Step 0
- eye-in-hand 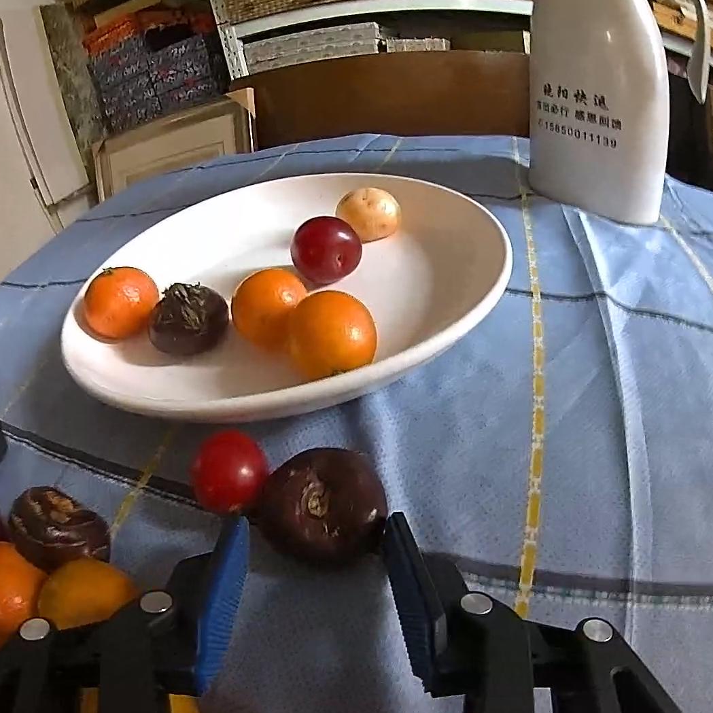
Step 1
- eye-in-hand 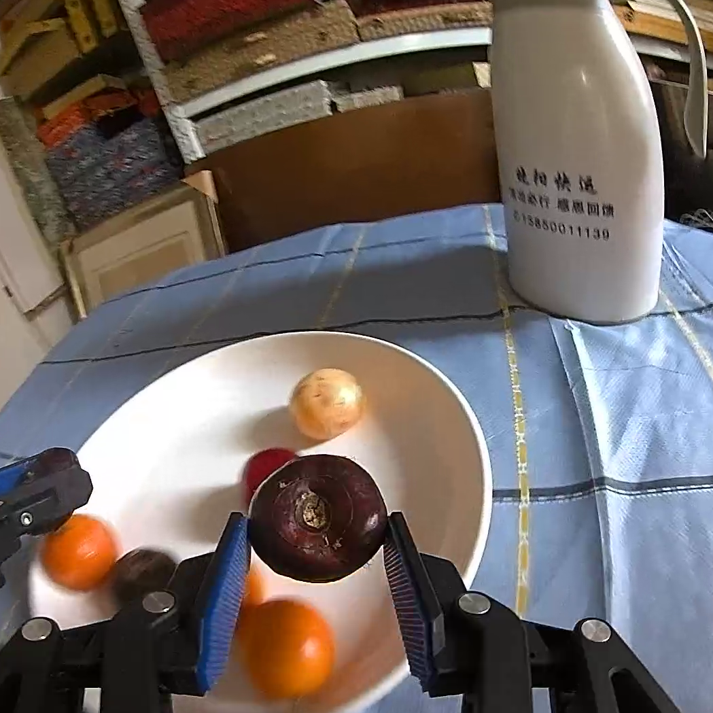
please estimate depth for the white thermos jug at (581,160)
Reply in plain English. Around 7.5 in.
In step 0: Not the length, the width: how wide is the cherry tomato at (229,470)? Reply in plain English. My estimate is 1.0 in.
